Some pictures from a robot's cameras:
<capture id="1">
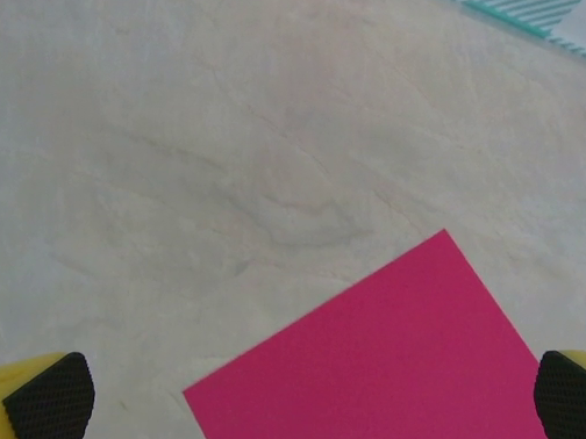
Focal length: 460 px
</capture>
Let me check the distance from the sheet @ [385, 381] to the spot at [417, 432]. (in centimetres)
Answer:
3.1 cm
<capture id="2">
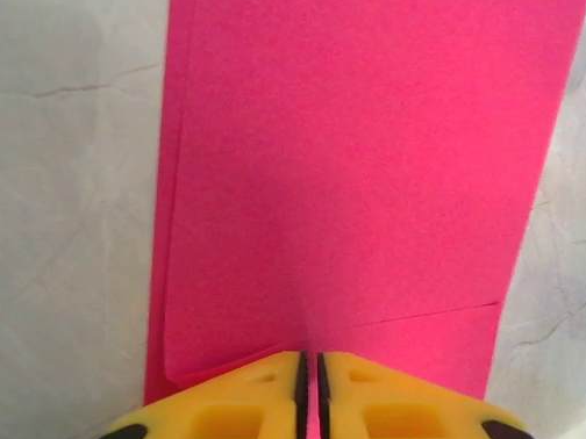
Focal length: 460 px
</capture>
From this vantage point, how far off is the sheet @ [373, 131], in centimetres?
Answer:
9.1 cm
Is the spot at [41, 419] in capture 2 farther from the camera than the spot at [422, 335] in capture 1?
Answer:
nope
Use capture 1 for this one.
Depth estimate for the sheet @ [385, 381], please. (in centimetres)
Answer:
25.5 cm
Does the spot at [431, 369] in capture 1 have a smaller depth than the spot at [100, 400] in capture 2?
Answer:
nope
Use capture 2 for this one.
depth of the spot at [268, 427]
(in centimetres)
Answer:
6.3 cm
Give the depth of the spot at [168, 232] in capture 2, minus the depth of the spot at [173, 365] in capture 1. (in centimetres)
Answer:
-15.9 cm
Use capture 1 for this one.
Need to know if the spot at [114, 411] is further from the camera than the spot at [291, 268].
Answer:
nope
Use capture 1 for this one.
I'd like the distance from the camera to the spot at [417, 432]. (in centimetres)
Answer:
24.9 cm
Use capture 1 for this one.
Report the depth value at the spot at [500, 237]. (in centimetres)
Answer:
31.0 cm
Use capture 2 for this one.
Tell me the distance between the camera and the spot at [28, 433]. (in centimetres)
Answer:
7.0 cm
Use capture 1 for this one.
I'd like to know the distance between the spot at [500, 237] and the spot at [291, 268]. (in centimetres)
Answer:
15.2 cm
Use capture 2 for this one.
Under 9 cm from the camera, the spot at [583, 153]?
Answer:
nope
